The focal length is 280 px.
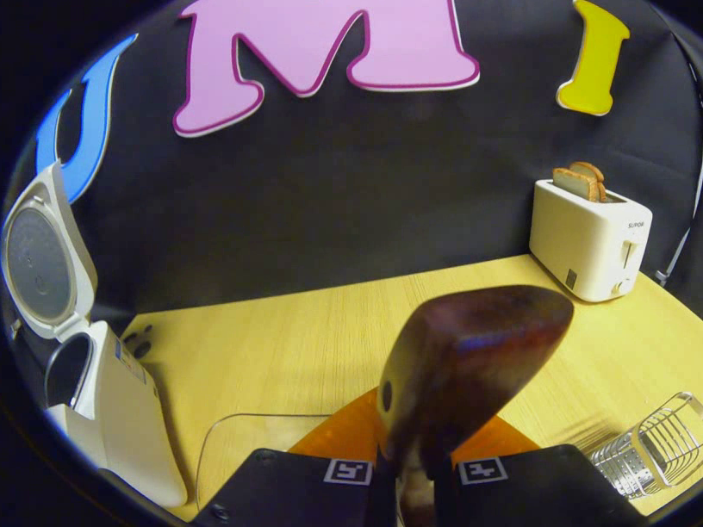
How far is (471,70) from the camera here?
0.23 m

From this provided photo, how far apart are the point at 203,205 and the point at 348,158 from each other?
205mm

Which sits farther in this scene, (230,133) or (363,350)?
(363,350)

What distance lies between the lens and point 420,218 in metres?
0.41

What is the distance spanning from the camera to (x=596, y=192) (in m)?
0.28

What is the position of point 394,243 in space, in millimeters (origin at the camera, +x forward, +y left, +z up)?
(441, -68, 37)

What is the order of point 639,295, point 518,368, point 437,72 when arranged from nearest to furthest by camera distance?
point 518,368 → point 437,72 → point 639,295

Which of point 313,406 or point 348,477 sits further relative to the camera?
point 313,406

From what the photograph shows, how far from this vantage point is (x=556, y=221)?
0.35 m

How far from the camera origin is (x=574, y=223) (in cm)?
30.6

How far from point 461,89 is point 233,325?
0.53 m

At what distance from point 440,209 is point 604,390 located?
1.210ft

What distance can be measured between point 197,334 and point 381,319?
33.6cm

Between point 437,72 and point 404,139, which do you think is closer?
point 437,72

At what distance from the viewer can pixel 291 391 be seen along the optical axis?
0.31 metres

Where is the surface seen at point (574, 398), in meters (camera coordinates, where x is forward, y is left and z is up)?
(0.191, -0.229, -0.167)

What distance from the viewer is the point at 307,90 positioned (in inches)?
9.62

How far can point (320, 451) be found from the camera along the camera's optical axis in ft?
0.24

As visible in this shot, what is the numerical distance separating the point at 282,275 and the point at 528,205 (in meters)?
0.46

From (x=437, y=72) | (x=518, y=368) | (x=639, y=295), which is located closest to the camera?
(x=518, y=368)

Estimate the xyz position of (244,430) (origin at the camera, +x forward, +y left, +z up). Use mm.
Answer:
(256, 139, -217)

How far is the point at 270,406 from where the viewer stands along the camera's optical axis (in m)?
0.29

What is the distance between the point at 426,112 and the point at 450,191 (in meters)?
0.14
